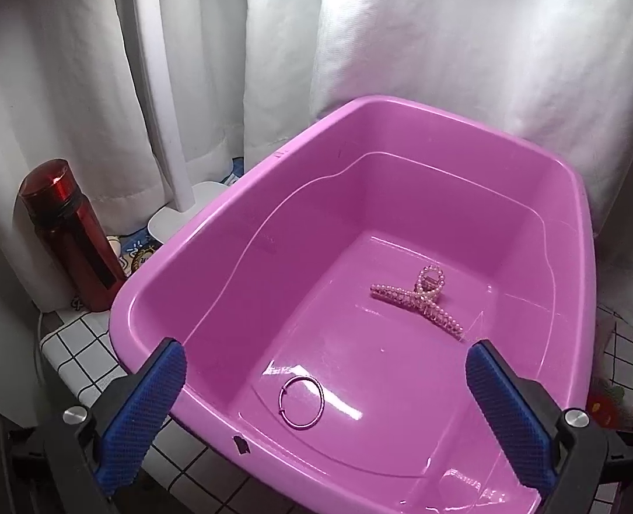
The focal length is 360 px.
Q: is the spot at [609, 170] behind the spot at [591, 215] depth-wise
Options: No | Yes
A: No
Q: Along the viewing direction, how far away is the spot at [219, 84]?
Options: 6.2 in | 19.2 in | 10.9 in | 3.5 in
A: 19.2 in
Q: which one closer to camera, the spot at [243, 170] or the spot at [416, 287]?
Options: the spot at [243, 170] | the spot at [416, 287]
A: the spot at [416, 287]
Q: distance camera the spot at [129, 85]
Options: 3.7 in | 13.3 in | 25.1 in | 7.0 in
A: 13.3 in
Q: Measure the spot at [609, 170] to the spot at [416, 287], straight line.
Options: 9.7 in | 4.6 in | 20.5 in
A: 9.7 in
Q: Give the depth of the spot at [412, 21] relative to the camera.
Options: 11.8 in | 24.1 in | 49.5 in
A: 11.8 in
Q: Length of the straight line joining the spot at [243, 170] and the spot at [219, 84]?
Options: 3.9 in | 5.9 in
A: 5.9 in
